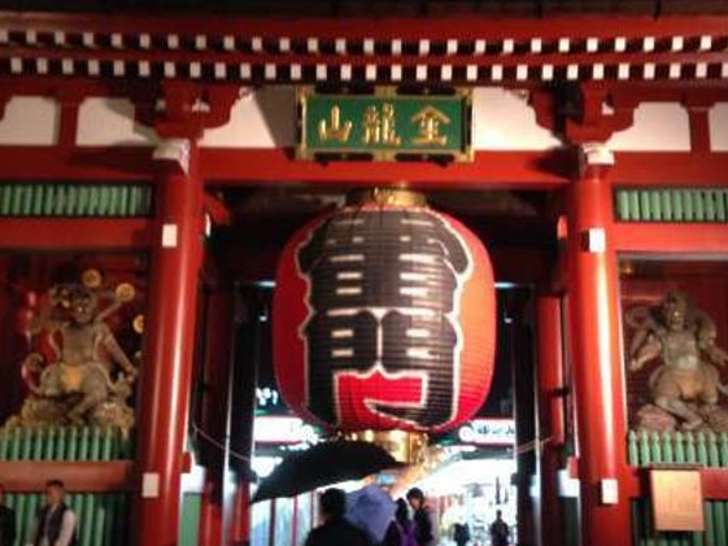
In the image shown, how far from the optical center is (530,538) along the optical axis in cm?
1416

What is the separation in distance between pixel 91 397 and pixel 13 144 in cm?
302

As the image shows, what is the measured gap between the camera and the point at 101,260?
12.5 metres

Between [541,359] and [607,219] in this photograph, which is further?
[541,359]

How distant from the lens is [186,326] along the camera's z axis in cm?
947

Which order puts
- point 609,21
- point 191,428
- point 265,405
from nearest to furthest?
point 609,21, point 191,428, point 265,405

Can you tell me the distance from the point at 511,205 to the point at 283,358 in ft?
17.3

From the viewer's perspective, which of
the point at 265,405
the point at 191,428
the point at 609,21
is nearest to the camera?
the point at 609,21

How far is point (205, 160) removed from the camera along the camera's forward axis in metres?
10.1

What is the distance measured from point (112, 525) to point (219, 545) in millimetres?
4493

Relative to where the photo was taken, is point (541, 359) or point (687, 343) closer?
point (687, 343)

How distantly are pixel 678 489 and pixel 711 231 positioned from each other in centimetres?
282

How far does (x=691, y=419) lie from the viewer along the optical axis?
9.73 metres

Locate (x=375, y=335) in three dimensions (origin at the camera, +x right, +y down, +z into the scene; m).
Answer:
(0.11, 0.60, 8.64)

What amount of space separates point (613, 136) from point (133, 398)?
257 inches

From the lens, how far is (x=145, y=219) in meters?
9.89

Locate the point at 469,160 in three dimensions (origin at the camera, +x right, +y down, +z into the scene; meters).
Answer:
(1.17, -1.26, 9.86)

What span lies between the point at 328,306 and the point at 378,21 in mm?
2917

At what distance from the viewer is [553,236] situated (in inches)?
512

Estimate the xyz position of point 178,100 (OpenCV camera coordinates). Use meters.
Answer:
(-2.07, -1.93, 9.87)

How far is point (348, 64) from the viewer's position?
937 cm

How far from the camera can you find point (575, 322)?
9416 mm

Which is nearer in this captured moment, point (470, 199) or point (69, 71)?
point (69, 71)
